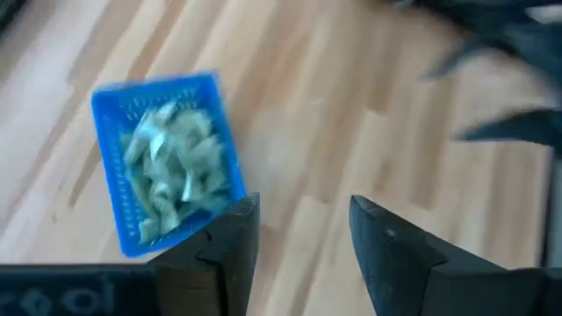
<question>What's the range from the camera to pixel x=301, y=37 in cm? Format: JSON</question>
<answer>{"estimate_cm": 36.4}</answer>
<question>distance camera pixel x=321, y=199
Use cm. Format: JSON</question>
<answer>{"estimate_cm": 33.4}</answer>
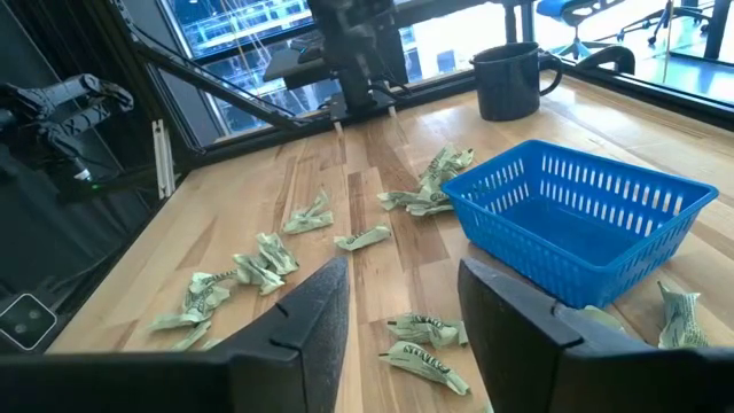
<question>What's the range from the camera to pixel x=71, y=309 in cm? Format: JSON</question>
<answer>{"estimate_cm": 40.3}</answer>
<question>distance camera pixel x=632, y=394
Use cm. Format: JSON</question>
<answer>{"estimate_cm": 4.5}</answer>
